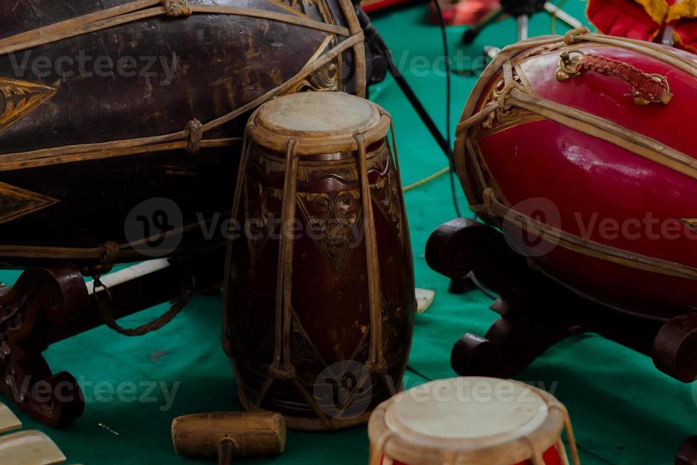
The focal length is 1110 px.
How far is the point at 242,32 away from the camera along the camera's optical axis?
228cm

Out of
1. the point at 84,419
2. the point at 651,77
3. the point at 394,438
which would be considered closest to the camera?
the point at 394,438

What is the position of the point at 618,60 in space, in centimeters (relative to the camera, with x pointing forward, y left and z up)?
(213, -52, 33)

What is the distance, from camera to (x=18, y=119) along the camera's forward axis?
2.05 meters

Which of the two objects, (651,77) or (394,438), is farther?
(651,77)

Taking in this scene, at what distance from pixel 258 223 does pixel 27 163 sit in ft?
1.49

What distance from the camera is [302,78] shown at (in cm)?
237

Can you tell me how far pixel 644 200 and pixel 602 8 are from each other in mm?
1518

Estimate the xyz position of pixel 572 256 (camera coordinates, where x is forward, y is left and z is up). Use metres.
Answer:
(2.16, -0.44, -0.05)

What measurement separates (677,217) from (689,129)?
0.16 metres

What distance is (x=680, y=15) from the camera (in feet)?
10.3

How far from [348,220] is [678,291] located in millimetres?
642

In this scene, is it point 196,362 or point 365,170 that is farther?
point 196,362

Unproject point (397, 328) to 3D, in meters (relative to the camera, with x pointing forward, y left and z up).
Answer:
(2.32, -0.10, -0.20)

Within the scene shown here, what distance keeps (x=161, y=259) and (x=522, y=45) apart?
100 centimetres

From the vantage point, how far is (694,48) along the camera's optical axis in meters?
3.12

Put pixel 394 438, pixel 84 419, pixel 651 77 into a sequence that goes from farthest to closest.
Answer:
pixel 84 419
pixel 651 77
pixel 394 438

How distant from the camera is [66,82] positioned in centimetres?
210

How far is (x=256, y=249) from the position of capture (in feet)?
7.35

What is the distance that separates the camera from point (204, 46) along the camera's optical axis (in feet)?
7.32

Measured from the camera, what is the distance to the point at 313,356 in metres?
2.26

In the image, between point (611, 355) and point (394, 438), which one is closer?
point (394, 438)

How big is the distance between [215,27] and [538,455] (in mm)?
1231
